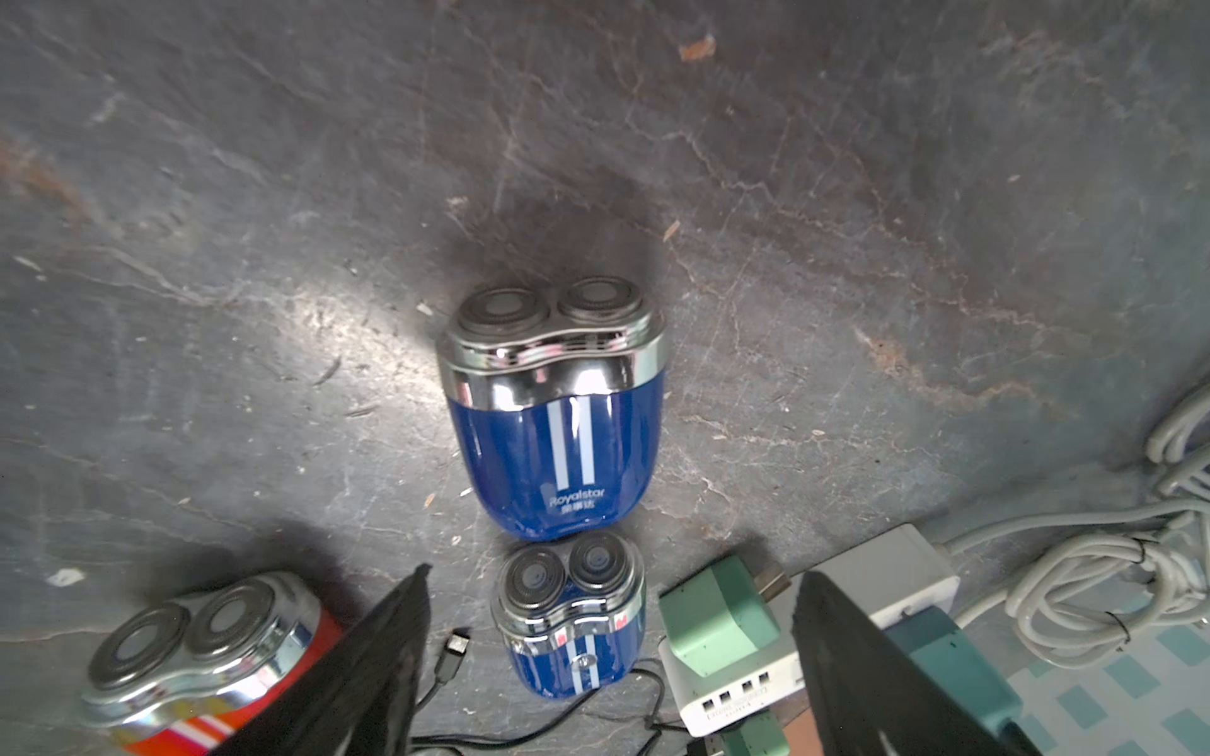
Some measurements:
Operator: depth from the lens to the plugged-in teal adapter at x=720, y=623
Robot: 18.7 cm.
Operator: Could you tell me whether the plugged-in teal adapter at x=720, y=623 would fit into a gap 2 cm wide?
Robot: Nope.
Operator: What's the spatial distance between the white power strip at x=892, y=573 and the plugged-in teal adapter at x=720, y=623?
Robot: 10.5 cm.
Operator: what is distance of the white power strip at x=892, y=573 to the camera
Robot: 22.2 cm.
